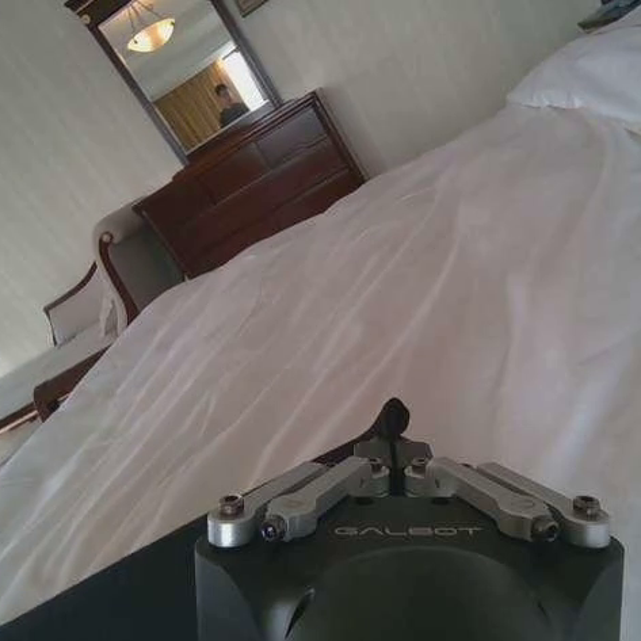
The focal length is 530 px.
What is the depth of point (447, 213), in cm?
79.8
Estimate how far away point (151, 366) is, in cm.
98.0
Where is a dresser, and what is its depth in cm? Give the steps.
Pixel: (278, 172)
Opposite edges: (157, 234), (341, 137)
Size in the image = √((341 - 157)² + (234 - 137)²) = 208 px
Actual size ≈ 114.3 cm
Depth = focal length × actual size / size in the image = 530 × 114.3 / 208 = 291.2 cm
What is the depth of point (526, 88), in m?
1.190
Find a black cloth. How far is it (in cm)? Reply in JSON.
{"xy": [239, 109], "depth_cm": 306.9}
